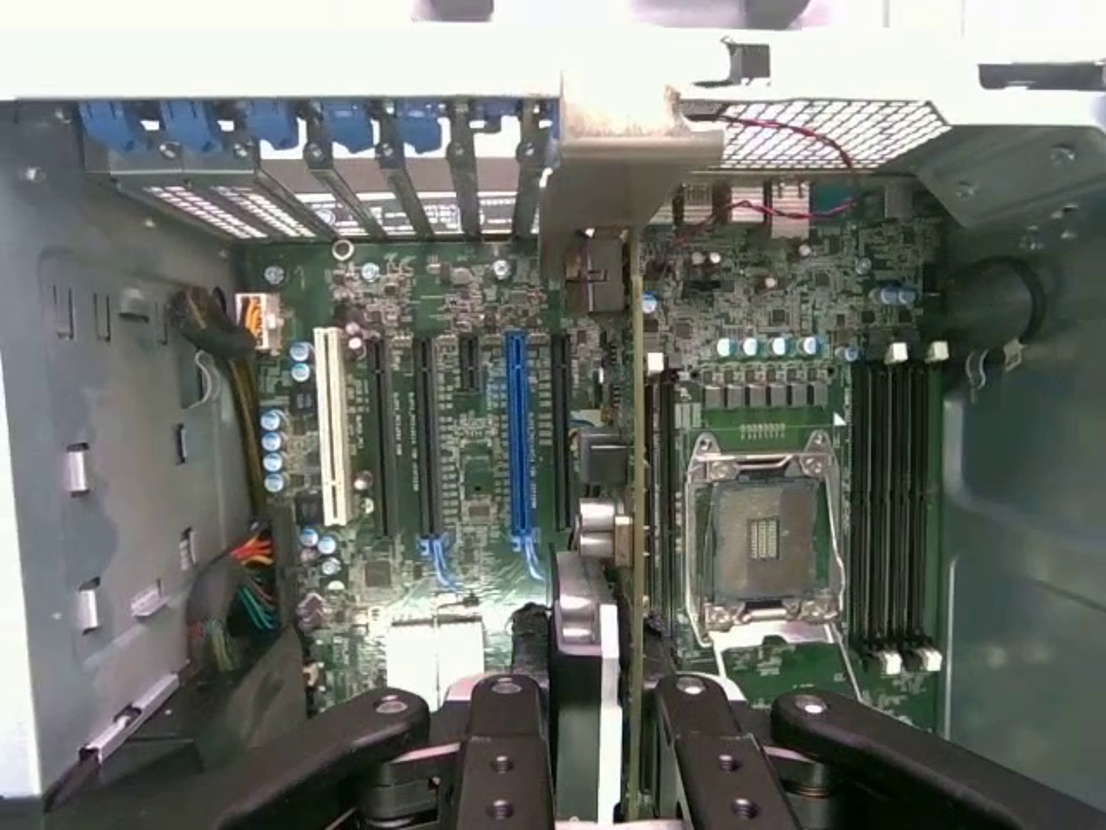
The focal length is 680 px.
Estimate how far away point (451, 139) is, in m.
0.196
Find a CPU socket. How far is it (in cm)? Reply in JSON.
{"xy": [762, 510], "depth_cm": 32.3}
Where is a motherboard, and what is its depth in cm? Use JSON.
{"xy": [439, 381], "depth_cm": 30.8}
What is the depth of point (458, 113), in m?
0.195
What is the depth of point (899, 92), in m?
0.164
